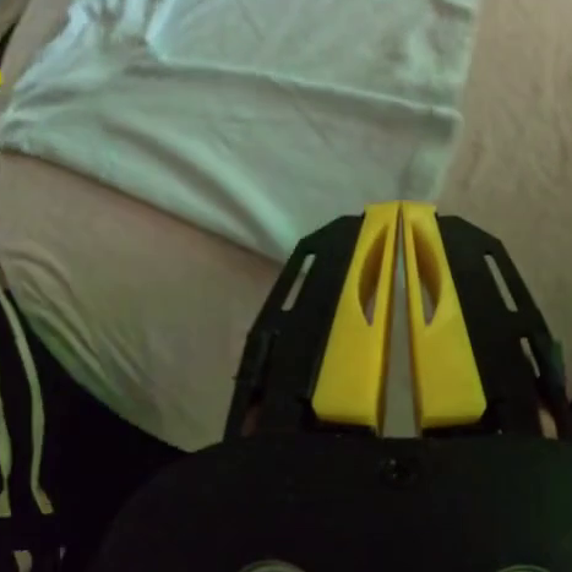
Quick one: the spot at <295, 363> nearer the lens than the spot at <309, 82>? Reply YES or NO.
YES.

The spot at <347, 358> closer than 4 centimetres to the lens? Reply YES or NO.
NO.

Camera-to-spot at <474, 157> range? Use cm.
18.2

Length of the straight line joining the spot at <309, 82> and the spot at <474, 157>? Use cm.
12.7

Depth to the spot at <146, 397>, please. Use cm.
26.4

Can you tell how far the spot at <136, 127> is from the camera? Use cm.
26.2

